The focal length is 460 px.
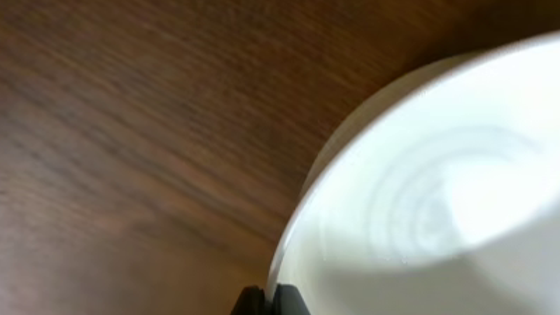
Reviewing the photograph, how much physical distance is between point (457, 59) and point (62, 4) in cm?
11.1

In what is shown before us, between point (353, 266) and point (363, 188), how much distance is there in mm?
25

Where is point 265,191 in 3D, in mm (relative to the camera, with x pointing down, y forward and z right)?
(11, 144, -5)

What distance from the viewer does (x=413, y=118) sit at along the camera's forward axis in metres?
0.121

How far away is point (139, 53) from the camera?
0.429 ft

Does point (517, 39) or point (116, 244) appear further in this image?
point (116, 244)

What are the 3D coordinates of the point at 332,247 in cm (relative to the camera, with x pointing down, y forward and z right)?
(2.6, 13.2, 1.5)

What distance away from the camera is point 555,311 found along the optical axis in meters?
0.141

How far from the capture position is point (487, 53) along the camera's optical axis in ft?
0.383

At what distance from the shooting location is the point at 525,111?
0.120m

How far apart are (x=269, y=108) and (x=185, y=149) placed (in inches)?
1.16

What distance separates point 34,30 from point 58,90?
0.018 meters

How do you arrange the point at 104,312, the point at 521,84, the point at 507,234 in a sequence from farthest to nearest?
the point at 104,312 → the point at 507,234 → the point at 521,84

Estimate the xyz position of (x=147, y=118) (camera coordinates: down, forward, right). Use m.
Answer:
(-0.012, 0.138, -0.040)

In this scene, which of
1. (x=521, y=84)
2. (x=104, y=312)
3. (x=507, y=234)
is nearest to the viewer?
(x=521, y=84)

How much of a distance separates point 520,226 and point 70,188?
14.3 centimetres

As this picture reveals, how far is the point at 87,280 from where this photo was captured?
0.163 meters

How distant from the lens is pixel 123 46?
130mm

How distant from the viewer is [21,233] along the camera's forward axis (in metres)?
0.158

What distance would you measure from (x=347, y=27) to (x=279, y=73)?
23 mm

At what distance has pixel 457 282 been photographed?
143 millimetres

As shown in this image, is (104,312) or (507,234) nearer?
(507,234)

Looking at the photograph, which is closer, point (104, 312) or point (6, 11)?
point (6, 11)
